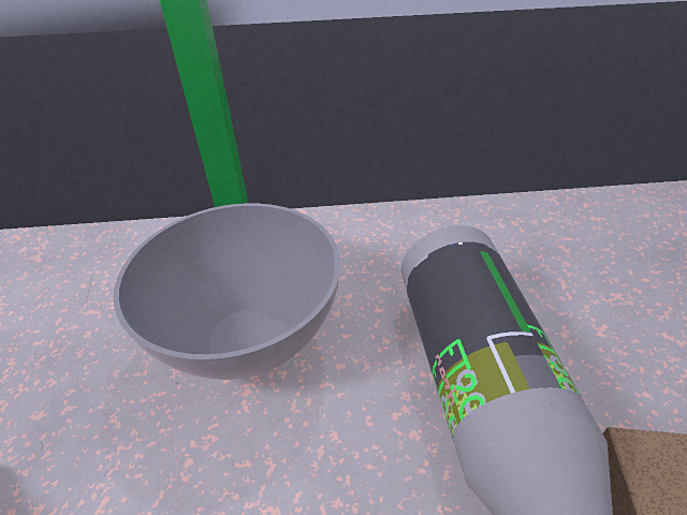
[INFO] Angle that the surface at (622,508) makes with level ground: 90 degrees
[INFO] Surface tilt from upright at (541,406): 89 degrees
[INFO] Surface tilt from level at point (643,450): 0 degrees
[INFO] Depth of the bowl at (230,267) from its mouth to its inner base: 5.8 cm
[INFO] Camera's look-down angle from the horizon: 42 degrees
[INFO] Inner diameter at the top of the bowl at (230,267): 11.1 cm
